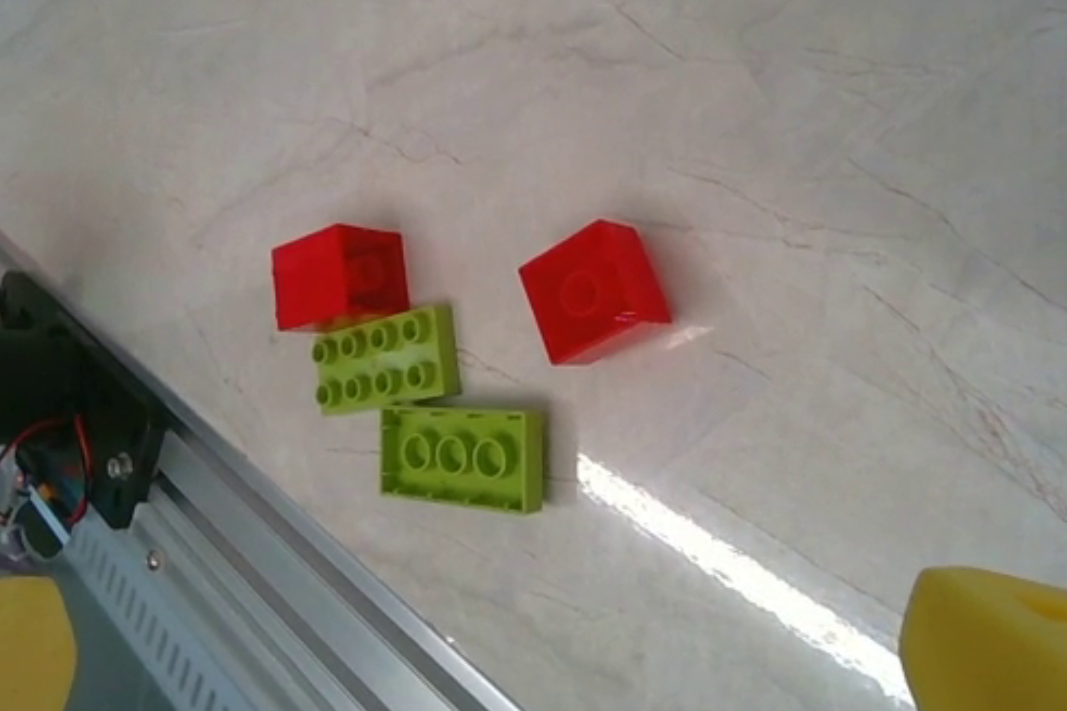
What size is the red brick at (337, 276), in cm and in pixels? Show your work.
Real span ≈ 4.9 cm
Opposite edges: (275, 282), (406, 270)
Span in the image = √((406 - 275)² + (282 - 270)²) = 132 px
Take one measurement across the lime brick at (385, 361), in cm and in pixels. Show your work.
Real span ≈ 3.0 cm
Opposite edges: (377, 318), (393, 401)
Span in the image = √((393 - 377)² + (401 - 318)²) = 85 px
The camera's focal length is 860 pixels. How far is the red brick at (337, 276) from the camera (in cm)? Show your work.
Distance = focal length × real span / span in the image = 860 × 4.9 / 132 = 31.9 cm
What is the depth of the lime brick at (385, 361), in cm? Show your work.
Distance = focal length × real span / span in the image = 860 × 3.0 / 85 = 30.4 cm
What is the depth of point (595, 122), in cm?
26.8
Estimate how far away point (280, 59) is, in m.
0.374
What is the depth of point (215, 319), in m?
0.393
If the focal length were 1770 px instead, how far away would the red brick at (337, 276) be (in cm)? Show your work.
Distance = focal length × real span / span in the image = 1770 × 4.9 / 132 = 65.7 cm
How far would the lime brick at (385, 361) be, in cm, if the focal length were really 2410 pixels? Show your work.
Distance = focal length × real span / span in the image = 2410 × 3.0 / 85 = 85.1 cm
